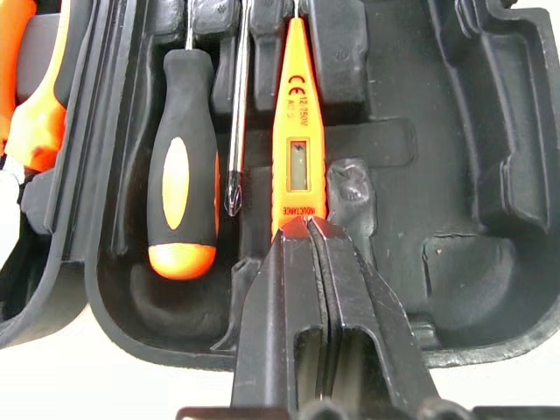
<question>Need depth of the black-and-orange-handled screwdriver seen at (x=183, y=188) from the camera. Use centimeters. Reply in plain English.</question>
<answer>Around 11.0 cm.</answer>
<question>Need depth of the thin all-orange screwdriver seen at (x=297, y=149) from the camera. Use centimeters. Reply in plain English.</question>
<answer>Around 11.2 cm.</answer>
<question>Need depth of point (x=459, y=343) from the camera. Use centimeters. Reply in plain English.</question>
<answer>Around 8.9 cm.</answer>
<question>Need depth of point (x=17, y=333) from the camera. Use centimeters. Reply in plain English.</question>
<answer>Around 10.4 cm.</answer>
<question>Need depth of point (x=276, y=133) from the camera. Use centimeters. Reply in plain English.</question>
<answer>Around 11.4 cm.</answer>
